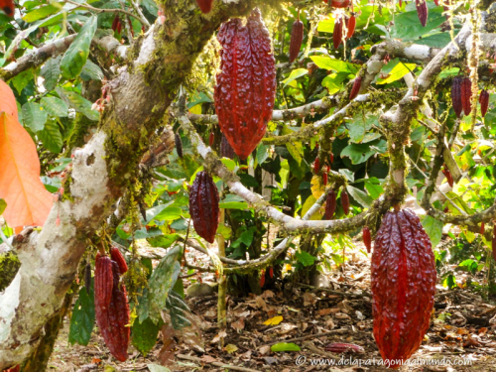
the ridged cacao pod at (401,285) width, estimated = 8.7 cm
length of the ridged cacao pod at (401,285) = 21.5 cm
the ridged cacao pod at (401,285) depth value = 90.8 cm
